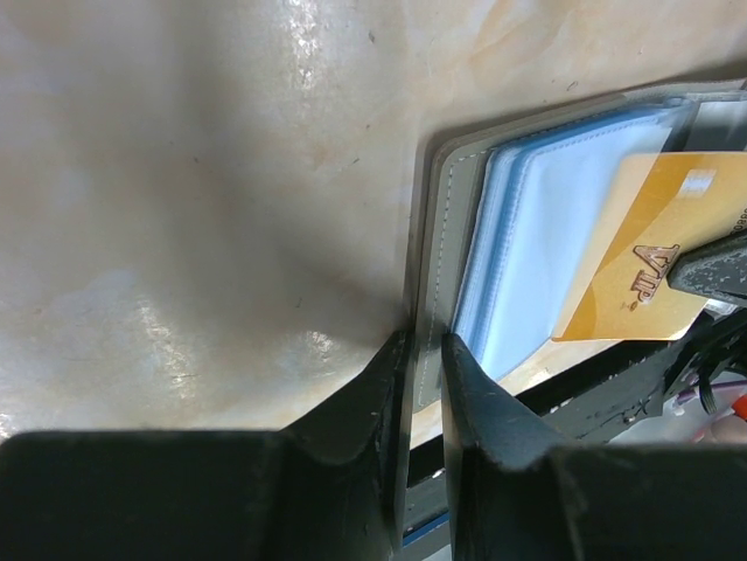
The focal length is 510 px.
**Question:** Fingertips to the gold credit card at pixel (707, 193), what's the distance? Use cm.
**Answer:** 9.7 cm

